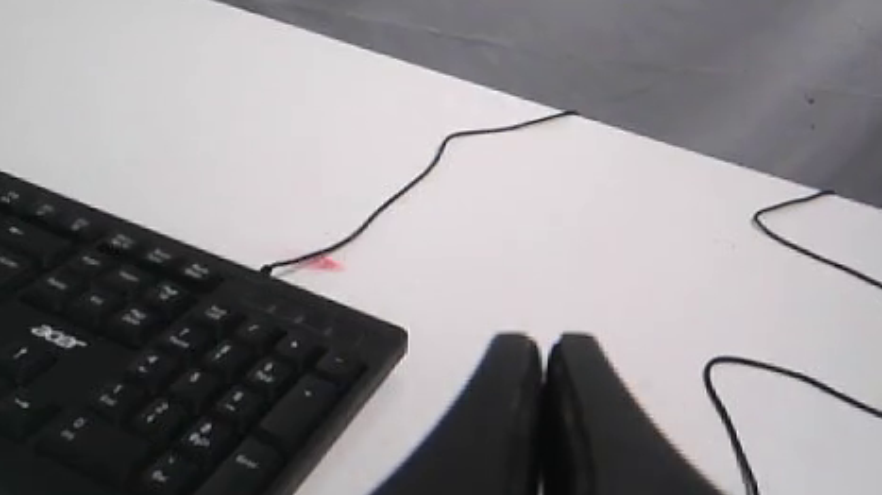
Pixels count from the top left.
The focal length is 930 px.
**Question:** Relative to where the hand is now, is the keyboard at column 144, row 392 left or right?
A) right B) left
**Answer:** B

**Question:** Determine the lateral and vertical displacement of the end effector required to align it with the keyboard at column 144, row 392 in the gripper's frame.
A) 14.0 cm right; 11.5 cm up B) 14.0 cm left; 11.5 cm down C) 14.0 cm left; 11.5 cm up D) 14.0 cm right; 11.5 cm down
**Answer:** B

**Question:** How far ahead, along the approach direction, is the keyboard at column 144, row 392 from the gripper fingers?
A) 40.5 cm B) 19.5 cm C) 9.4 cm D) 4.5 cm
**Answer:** B

